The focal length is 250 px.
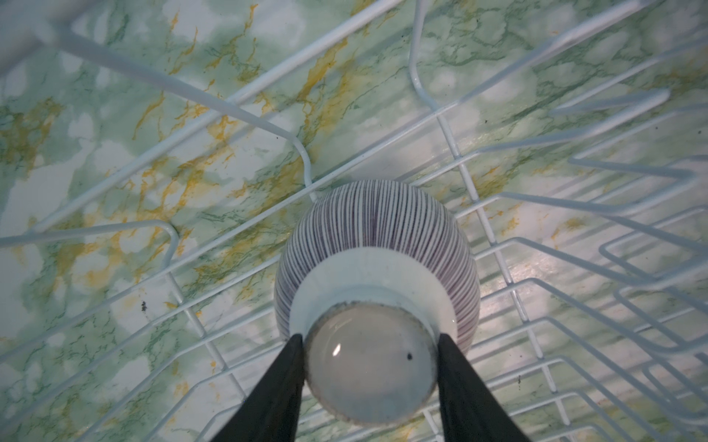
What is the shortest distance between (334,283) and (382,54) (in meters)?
0.13

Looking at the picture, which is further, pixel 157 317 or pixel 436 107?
pixel 157 317

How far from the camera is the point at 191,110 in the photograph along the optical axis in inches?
6.33

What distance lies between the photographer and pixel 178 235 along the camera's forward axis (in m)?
0.17

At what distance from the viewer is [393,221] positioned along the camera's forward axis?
0.10m

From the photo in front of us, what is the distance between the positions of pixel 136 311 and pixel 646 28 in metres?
0.38

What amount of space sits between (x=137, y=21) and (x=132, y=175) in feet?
0.30

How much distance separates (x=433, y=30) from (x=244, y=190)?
0.497 ft

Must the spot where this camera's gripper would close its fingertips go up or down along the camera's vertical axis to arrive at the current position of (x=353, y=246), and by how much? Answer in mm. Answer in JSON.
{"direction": "up", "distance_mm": 37}

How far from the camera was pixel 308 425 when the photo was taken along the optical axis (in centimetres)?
20.0

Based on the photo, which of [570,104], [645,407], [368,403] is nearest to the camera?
[368,403]

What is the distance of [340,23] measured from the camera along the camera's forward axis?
0.15 metres

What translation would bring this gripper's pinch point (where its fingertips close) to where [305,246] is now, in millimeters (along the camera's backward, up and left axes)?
(-1, 36, 24)

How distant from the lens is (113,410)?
0.679 ft

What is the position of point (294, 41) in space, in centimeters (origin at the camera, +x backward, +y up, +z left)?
(-15.0, 9.3, 4.6)

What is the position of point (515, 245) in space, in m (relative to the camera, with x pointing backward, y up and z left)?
(-0.165, -0.025, -0.097)

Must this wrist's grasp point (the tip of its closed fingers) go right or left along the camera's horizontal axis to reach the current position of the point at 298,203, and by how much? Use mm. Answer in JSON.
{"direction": "left", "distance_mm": 47}

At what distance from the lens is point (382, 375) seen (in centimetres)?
8.5

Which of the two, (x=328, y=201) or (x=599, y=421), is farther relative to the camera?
(x=599, y=421)

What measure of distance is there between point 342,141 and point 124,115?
0.15 metres

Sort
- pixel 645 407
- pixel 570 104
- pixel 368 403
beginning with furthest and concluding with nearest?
pixel 645 407 → pixel 570 104 → pixel 368 403

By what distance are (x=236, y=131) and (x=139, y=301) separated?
147mm

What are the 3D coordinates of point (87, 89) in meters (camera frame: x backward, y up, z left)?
(-0.162, 0.070, 0.185)

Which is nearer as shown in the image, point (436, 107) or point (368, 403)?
point (368, 403)

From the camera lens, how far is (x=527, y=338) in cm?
17.6

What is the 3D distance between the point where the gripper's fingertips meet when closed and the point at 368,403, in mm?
16

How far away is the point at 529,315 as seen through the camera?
0.17m
